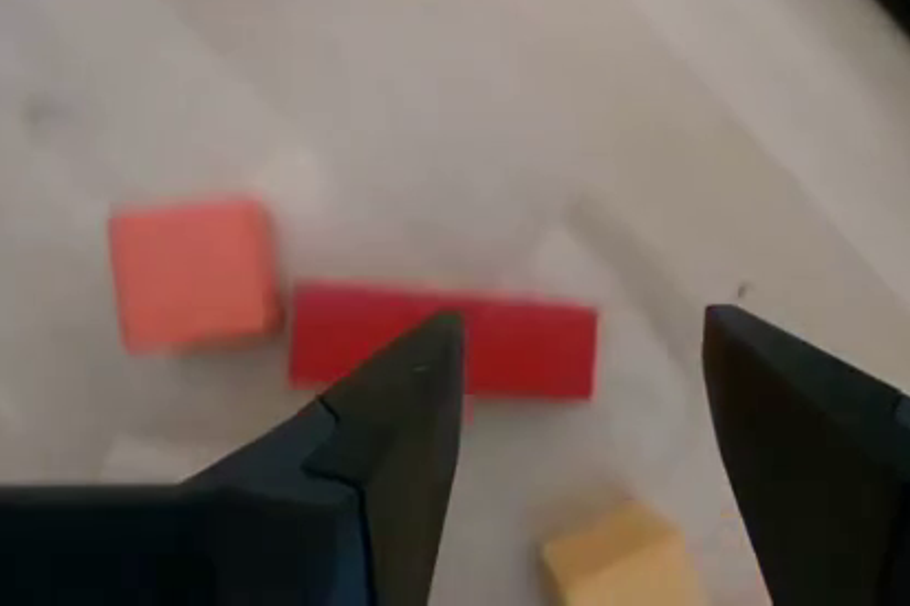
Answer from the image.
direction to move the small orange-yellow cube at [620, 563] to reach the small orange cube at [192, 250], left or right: left
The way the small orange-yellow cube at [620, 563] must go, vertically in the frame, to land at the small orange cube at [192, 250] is up.
